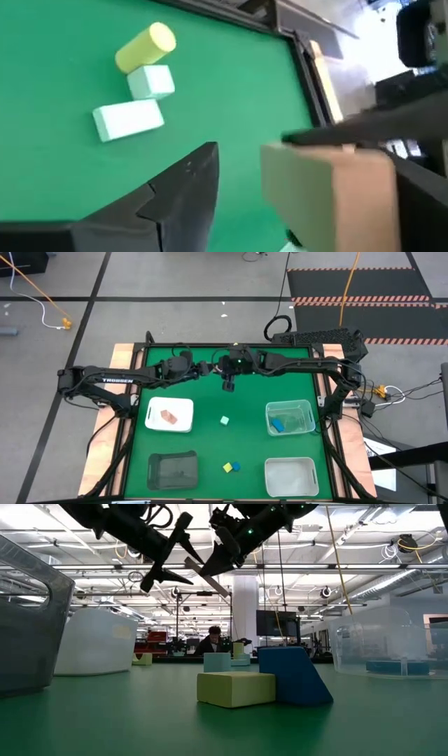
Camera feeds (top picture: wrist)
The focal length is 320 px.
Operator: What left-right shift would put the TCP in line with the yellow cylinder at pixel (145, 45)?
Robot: left by 11.1 centimetres
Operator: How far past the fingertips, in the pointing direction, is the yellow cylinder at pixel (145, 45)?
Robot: 19.1 centimetres
